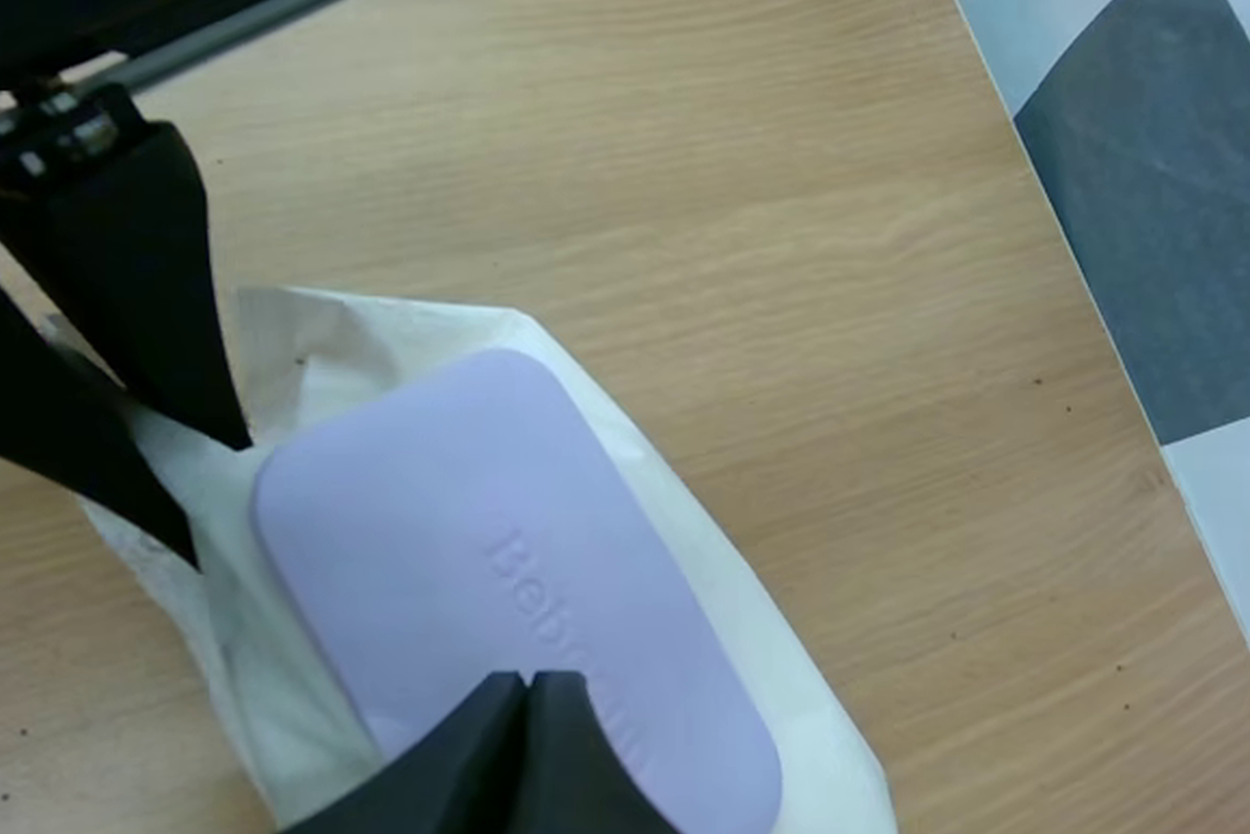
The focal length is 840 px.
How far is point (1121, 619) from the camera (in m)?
0.290
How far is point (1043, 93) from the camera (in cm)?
32.7
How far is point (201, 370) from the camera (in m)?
0.138
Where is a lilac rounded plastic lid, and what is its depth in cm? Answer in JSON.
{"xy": [454, 534], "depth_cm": 13.4}
